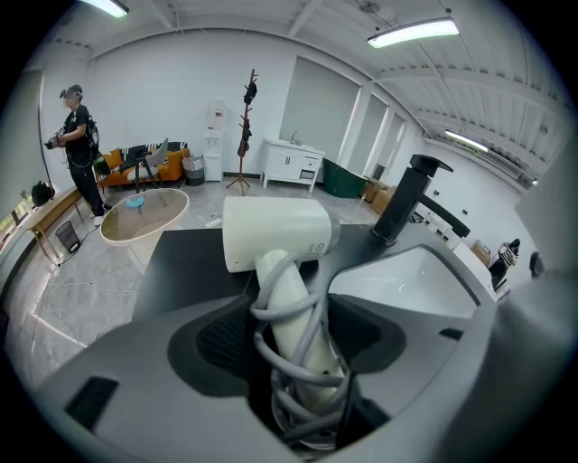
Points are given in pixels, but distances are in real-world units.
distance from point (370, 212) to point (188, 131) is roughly 11.7 ft
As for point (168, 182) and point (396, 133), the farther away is point (396, 133).
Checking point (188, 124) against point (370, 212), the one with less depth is point (188, 124).
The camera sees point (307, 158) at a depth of 7.0 ft.
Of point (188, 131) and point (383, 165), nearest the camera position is point (188, 131).
